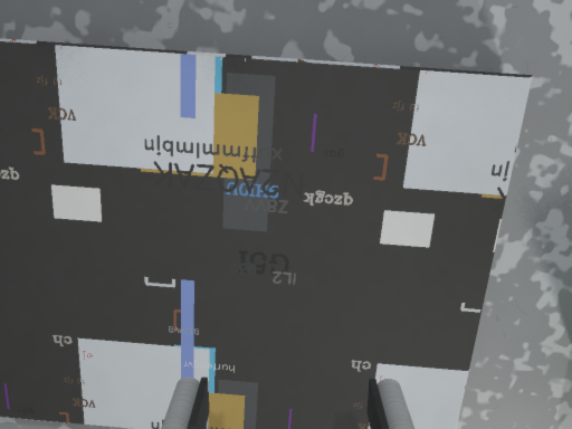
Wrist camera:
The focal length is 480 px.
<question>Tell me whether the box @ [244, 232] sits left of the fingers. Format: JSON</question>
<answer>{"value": true}</answer>
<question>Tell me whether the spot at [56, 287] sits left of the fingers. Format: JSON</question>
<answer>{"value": true}</answer>
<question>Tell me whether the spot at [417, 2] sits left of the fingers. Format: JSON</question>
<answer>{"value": false}</answer>
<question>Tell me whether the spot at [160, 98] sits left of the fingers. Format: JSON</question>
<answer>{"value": true}</answer>
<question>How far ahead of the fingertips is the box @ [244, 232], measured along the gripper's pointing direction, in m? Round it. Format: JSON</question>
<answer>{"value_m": 0.05}</answer>
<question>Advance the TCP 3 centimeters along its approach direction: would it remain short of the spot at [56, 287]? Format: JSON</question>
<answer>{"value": true}</answer>
